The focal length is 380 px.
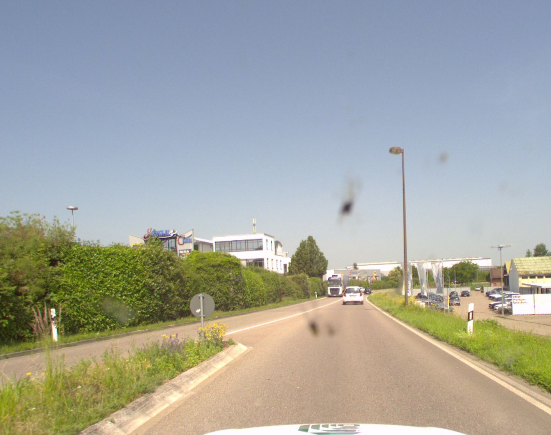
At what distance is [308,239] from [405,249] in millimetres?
51223

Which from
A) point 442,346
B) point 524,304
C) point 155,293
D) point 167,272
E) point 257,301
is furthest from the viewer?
point 524,304

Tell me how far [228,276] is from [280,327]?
34.6 feet

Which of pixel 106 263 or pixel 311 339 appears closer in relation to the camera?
pixel 311 339

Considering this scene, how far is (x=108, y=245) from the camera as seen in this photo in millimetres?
17211

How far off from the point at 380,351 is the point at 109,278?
11.6 metres

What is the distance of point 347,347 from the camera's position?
864 cm

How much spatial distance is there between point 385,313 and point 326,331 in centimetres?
813

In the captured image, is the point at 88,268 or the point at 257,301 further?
the point at 257,301

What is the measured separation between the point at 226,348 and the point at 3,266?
26.7 ft

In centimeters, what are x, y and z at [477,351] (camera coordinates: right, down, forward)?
(420, 269, 703)

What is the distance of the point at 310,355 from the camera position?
775 centimetres

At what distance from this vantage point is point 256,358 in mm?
7644

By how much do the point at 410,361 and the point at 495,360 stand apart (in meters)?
1.55

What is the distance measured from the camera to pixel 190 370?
609 centimetres

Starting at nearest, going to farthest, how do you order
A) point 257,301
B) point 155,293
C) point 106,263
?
1. point 106,263
2. point 155,293
3. point 257,301

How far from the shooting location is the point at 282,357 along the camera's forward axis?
7614mm

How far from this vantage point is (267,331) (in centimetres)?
1257

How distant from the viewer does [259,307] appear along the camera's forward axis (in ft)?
94.4

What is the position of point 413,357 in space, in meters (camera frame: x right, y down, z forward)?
(2.88, 2.83, 7.20)

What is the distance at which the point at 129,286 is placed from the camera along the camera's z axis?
16.4m

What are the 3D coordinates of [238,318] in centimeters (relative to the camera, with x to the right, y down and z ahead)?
(-196, 546, 2050)
